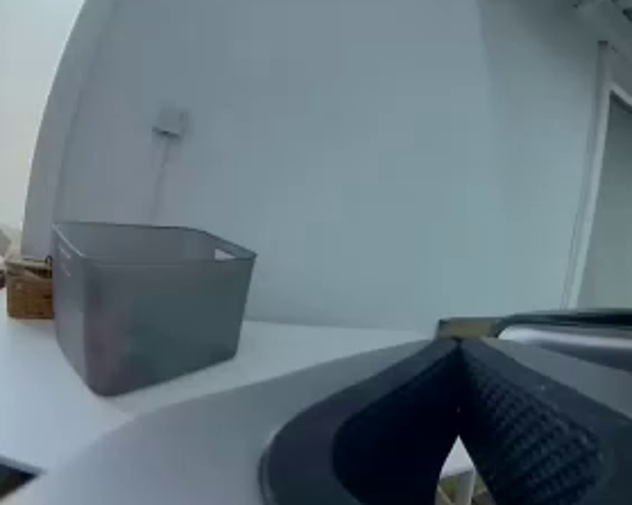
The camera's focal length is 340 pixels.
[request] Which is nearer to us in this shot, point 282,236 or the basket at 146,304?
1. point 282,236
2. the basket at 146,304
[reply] 2
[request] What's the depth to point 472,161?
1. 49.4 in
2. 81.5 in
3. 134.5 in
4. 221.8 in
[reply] 1
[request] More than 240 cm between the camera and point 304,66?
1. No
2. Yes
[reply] 1
